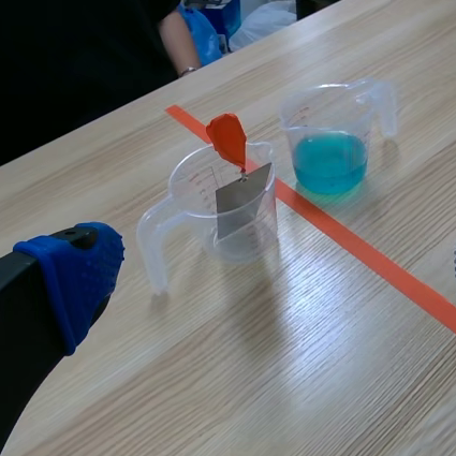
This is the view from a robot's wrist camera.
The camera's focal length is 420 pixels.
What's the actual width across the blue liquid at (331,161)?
7.1 cm

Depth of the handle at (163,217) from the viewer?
35.6 cm

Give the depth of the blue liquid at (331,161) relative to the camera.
40.6 cm

